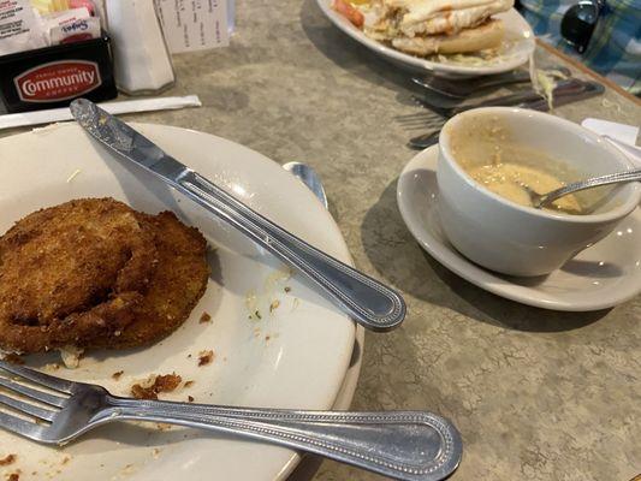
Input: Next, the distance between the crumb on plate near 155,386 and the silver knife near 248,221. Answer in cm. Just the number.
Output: 9.5
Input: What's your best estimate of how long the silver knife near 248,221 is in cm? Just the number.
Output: 20.0
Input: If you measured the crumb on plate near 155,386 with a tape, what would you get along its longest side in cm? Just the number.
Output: 2.6
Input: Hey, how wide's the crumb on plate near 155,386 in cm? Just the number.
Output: 1.1
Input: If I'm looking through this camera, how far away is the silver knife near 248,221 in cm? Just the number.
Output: 44.0
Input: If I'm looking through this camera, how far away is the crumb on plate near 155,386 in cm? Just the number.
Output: 41.0
